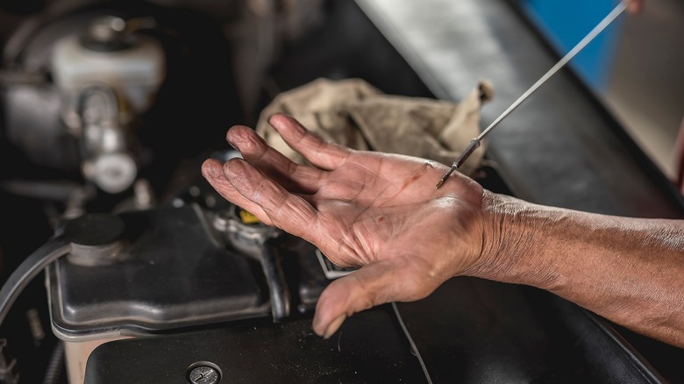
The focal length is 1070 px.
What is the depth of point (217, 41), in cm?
121.8
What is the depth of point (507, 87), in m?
1.04
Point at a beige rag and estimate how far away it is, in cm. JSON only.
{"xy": [381, 120], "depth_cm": 83.3}
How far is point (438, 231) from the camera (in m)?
0.65
